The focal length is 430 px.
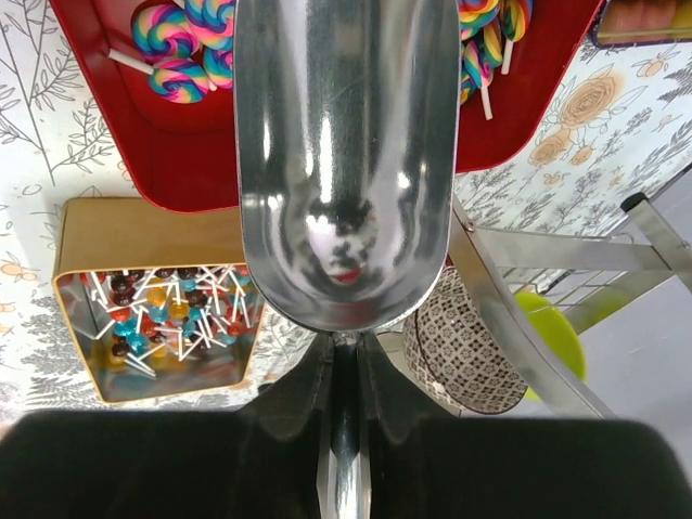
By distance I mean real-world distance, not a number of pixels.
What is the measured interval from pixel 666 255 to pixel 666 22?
23.4 centimetres

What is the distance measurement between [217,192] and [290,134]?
0.101 meters

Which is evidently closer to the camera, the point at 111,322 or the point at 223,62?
the point at 223,62

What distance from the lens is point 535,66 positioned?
198 millimetres

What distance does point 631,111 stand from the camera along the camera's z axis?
0.302m

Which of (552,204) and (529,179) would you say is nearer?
(529,179)

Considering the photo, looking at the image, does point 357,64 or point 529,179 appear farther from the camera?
point 529,179

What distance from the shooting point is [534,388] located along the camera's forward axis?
21.3 centimetres

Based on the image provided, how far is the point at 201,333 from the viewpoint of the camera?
1.181 feet

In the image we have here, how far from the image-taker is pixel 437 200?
0.108 meters

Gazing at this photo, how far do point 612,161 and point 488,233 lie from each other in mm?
153

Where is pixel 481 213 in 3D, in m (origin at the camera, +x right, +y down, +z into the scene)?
(0.114, -0.038, 0.359)

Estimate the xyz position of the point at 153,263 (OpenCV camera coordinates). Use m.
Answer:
(-0.102, 0.002, 0.224)

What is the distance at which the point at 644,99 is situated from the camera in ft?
0.967

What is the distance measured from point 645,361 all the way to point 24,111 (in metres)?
0.596

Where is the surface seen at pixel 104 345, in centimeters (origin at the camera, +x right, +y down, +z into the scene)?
(-19.5, 6.9, 34.1)

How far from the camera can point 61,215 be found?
22.9 centimetres

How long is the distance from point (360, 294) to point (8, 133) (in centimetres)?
19.1

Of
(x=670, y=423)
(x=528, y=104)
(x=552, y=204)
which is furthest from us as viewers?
(x=670, y=423)

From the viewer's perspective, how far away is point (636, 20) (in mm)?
215

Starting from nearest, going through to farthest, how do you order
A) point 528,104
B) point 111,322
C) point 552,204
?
1. point 528,104
2. point 111,322
3. point 552,204

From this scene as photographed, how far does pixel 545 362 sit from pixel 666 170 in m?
0.293

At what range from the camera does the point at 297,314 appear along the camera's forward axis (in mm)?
110
